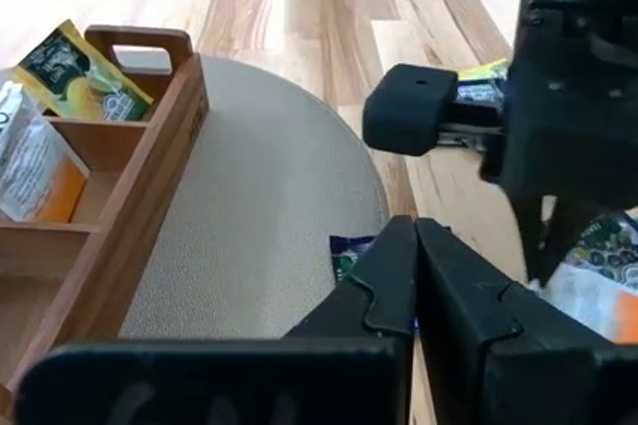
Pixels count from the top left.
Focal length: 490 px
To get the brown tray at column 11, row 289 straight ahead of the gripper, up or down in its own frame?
down
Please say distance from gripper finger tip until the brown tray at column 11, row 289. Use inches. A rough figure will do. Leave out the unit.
10
